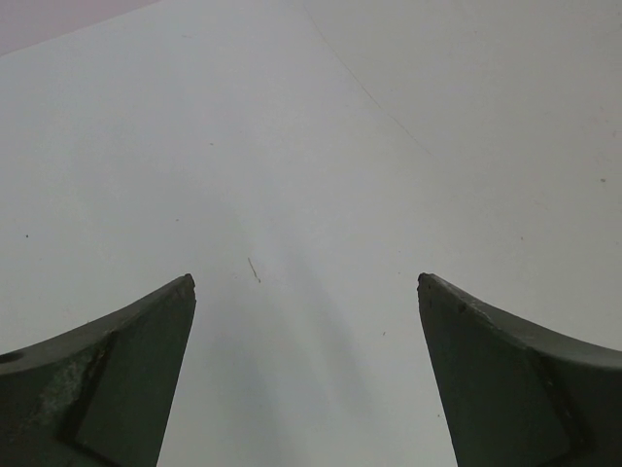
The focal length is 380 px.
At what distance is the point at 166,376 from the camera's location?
119 millimetres

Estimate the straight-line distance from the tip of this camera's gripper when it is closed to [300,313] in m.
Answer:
0.180

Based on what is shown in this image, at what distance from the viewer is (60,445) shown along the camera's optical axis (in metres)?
0.071

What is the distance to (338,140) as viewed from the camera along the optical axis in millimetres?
387

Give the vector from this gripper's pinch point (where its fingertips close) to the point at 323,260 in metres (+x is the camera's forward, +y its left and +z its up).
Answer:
(0.190, -0.010, -0.004)

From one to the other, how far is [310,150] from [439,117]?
0.455ft

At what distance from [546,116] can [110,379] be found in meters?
0.439

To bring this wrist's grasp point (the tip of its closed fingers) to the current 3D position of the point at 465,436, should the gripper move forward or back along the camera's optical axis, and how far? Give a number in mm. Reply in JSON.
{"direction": "back", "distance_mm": 42}

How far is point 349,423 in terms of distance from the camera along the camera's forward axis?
289mm

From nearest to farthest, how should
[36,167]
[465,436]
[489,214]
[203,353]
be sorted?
[465,436] < [203,353] < [489,214] < [36,167]

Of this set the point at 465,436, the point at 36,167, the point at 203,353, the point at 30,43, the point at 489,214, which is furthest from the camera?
the point at 30,43

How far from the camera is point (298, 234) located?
0.350 m

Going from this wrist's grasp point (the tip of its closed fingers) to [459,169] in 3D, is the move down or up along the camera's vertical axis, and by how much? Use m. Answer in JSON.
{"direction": "up", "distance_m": 0.082}

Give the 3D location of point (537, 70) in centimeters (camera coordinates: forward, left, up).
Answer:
(40.6, -24.2, 17.9)

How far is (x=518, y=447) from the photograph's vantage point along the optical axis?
0.080m

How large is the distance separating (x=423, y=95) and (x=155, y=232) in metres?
0.307

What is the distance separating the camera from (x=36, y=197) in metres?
0.379

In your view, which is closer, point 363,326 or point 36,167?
point 363,326

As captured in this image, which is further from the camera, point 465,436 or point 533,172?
point 533,172

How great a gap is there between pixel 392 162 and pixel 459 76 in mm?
135

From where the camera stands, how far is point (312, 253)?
1.122 ft

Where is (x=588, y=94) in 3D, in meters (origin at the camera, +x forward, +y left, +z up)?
(0.391, -0.285, 0.147)

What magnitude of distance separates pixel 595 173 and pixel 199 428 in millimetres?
417

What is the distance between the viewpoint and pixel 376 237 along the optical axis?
34.5 cm

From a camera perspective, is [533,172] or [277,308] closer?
[277,308]

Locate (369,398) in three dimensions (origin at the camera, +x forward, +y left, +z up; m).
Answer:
(0.295, -0.043, -0.126)

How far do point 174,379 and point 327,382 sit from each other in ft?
0.642
